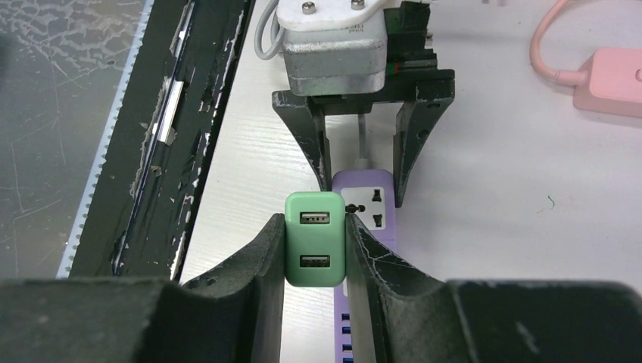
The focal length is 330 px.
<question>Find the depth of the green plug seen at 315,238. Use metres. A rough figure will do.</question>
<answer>Around 0.13 m.</answer>
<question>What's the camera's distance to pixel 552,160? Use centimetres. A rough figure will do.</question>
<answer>Around 27 cm.</answer>
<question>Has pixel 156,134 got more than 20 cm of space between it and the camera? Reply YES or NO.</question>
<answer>YES.</answer>
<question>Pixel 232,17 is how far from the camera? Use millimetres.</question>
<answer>Around 358 mm.</answer>
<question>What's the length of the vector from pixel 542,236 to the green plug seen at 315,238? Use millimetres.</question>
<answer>Around 222 mm.</answer>
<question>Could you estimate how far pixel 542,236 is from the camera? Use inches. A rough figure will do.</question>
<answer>Around 10 in.</answer>
